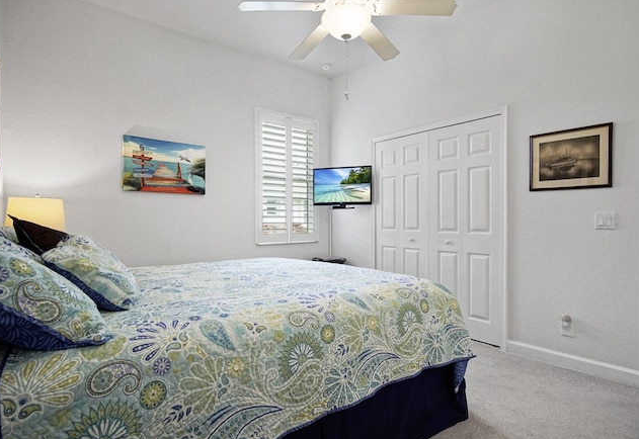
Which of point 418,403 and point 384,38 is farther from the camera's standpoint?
point 384,38

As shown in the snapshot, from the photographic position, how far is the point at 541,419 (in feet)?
6.58

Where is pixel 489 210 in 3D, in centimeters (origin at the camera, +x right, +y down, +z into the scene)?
(155, -8, 323)

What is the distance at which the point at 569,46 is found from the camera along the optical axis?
273 cm

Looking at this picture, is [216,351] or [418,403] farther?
[418,403]

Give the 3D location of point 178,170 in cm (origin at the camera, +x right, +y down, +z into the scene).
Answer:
(-142, -50, 358)

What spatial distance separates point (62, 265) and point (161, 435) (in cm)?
73

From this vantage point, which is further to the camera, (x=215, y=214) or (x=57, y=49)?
(x=215, y=214)

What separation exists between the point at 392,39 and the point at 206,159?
2341 mm

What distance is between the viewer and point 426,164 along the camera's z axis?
371 centimetres

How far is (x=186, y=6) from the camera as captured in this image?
3.17 meters

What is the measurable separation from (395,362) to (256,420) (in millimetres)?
728

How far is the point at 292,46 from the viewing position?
3.90 metres

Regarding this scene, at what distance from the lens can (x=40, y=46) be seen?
2.90m

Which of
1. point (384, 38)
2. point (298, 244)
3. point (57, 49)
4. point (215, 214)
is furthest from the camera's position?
point (298, 244)

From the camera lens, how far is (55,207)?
8.46 feet

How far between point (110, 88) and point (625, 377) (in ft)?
15.3

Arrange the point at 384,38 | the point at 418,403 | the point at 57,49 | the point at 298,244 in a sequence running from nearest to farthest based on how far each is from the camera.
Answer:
1. the point at 418,403
2. the point at 384,38
3. the point at 57,49
4. the point at 298,244

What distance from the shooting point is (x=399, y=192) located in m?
3.99

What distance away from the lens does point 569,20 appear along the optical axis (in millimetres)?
2731

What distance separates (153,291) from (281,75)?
341 cm

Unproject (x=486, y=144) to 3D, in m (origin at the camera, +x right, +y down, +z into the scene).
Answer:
(1.52, -0.69, 3.24)

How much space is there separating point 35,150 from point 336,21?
2.59m
